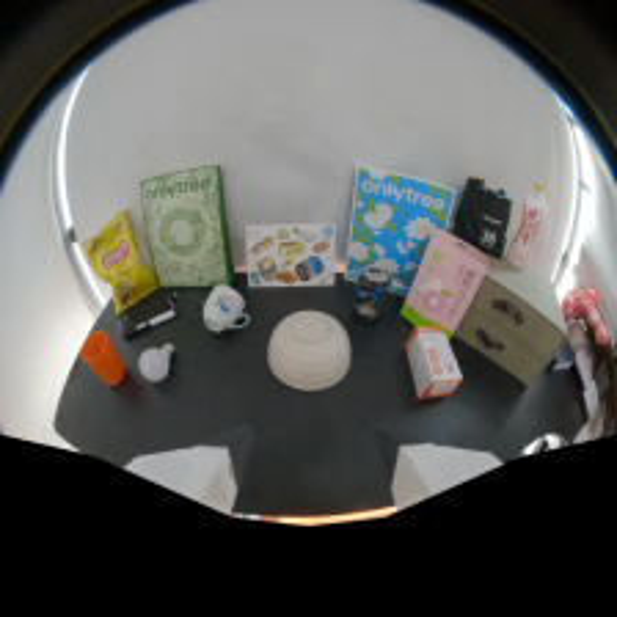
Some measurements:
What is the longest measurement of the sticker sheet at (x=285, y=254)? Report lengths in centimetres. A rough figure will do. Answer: 20 cm
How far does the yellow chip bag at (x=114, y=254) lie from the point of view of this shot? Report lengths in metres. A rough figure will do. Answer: 0.43 m
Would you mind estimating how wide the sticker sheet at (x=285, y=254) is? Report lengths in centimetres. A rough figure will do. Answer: 14 cm
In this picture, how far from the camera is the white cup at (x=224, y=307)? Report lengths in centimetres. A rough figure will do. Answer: 42 cm
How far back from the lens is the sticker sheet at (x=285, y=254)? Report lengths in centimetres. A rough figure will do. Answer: 54 cm
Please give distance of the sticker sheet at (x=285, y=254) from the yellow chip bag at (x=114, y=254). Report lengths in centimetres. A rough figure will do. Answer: 43 cm
